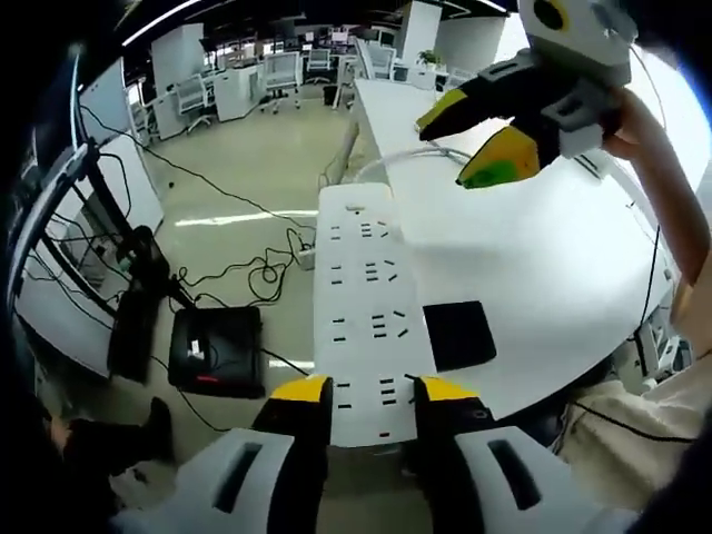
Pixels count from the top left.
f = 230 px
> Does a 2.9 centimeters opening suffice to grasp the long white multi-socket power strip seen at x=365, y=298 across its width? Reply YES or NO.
NO
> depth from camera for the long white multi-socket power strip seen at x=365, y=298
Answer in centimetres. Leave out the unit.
15.5
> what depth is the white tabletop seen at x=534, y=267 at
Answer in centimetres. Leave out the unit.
21.2
